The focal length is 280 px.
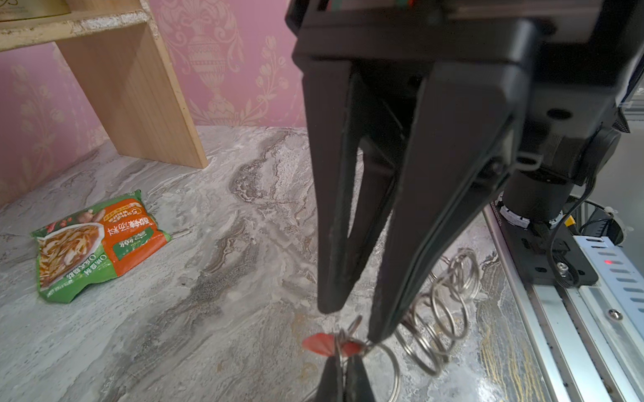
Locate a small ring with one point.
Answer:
(349, 336)

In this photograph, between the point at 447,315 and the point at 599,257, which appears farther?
the point at 599,257

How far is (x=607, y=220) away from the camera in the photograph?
0.314 metres

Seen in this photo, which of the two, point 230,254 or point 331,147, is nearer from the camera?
point 331,147

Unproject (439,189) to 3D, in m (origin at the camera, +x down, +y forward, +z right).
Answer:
(-0.003, 0.071, 0.031)

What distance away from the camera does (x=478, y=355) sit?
0.222m

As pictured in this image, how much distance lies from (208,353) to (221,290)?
6.3cm

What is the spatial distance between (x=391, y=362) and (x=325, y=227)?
0.610ft

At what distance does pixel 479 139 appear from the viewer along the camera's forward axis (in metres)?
0.064

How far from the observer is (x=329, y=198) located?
0.092 m

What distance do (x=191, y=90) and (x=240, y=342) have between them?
0.599 meters

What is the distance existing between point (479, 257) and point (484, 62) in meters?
0.288

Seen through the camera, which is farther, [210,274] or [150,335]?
[210,274]

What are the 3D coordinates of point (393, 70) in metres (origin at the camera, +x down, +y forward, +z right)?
(-0.036, 0.081, 0.021)

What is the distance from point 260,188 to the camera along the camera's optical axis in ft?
1.449

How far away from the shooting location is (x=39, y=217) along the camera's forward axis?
0.435m

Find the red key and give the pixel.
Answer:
(317, 344)

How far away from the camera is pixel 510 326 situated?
0.236 metres

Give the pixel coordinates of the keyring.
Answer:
(437, 309)

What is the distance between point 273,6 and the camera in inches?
21.84
